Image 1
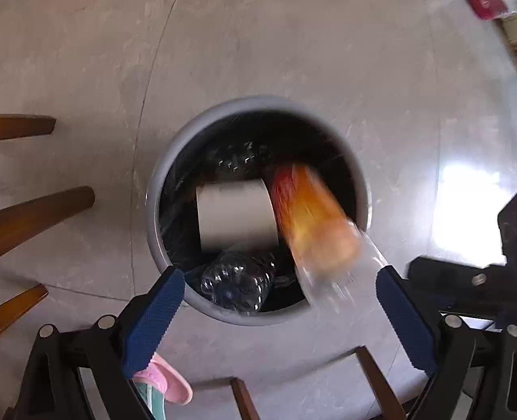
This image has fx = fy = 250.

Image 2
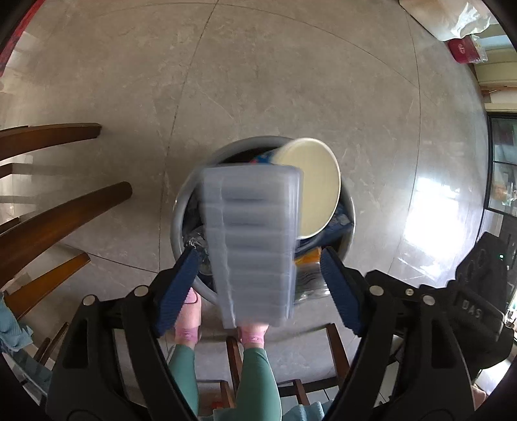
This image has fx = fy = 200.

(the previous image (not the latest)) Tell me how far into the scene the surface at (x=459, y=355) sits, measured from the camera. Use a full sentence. The camera is separated from the surface at (x=459, y=355) by 4.1 centimeters.
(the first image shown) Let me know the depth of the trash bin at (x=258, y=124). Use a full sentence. The distance from the camera to the trash bin at (x=258, y=124) is 27.8 centimeters.
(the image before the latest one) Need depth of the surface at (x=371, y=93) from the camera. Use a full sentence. The distance from the camera to the surface at (x=371, y=93) comes out to 54.5 centimeters.
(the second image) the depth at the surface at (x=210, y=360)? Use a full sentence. The surface at (x=210, y=360) sits 53.9 centimeters from the camera.
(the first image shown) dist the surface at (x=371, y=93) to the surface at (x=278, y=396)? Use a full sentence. The surface at (x=371, y=93) and the surface at (x=278, y=396) sit about 87.9 centimeters from each other.
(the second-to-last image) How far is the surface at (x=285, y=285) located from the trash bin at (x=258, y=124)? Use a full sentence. In the real scene, the surface at (x=285, y=285) and the trash bin at (x=258, y=124) are separated by 19.3 centimeters, point to point.
